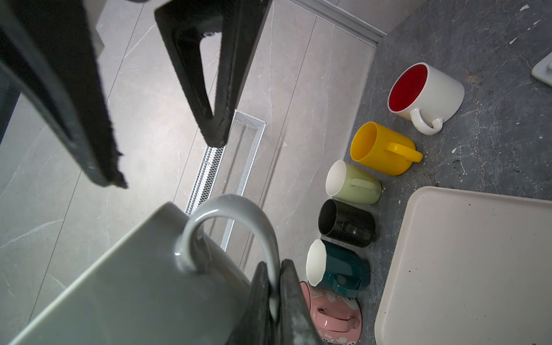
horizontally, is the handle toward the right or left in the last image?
right

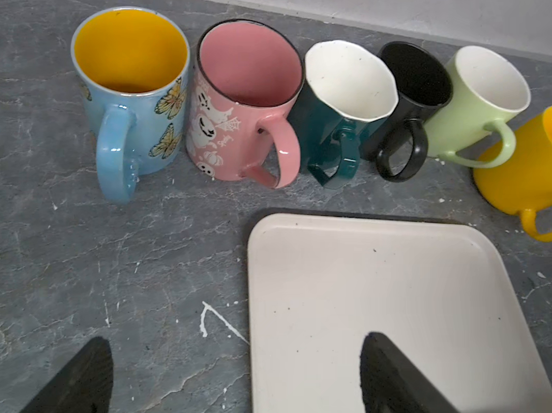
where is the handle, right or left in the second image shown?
left

